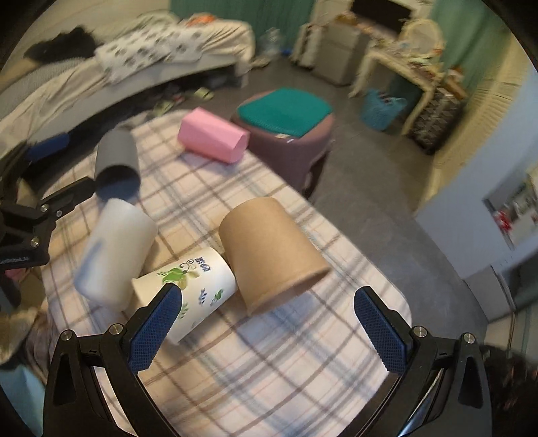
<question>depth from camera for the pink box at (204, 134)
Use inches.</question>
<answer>Approximately 10.5 inches</answer>
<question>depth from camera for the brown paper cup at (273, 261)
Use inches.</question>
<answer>Approximately 6.2 inches</answer>
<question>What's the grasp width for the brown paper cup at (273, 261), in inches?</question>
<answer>Approximately 2.7 inches</answer>
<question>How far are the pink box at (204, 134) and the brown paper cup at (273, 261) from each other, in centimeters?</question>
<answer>Approximately 21.5 centimeters</answer>
